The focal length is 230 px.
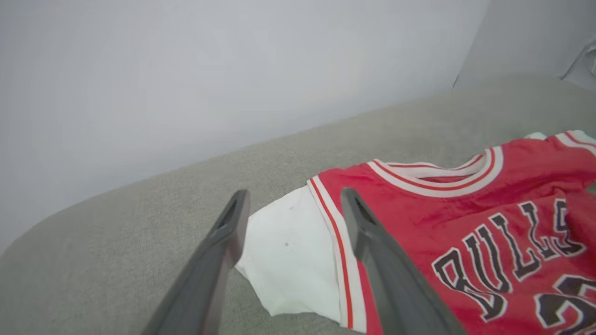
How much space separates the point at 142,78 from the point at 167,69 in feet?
0.134

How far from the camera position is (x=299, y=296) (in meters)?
0.207

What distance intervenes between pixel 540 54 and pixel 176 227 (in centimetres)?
106.8

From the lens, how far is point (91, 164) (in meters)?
0.404

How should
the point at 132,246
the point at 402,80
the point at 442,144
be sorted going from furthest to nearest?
the point at 402,80, the point at 442,144, the point at 132,246

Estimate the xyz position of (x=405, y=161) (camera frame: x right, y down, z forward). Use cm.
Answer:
(15.4, -0.1, 32.2)

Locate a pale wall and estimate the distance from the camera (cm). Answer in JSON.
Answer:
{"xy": [186, 84], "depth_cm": 37.7}

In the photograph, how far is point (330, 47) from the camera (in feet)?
1.373

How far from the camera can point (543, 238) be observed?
0.213 metres

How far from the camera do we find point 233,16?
34.1 cm

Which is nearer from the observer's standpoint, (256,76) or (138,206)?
(138,206)

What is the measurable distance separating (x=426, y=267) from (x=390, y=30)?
424 millimetres

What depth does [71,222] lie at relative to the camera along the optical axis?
0.910 ft

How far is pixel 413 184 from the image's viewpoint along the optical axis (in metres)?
0.271

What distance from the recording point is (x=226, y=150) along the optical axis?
0.473 metres

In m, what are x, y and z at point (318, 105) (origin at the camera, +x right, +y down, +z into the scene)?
(0.046, -0.119, 0.484)

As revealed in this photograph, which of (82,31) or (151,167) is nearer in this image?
(82,31)

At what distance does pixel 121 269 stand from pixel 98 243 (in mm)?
54
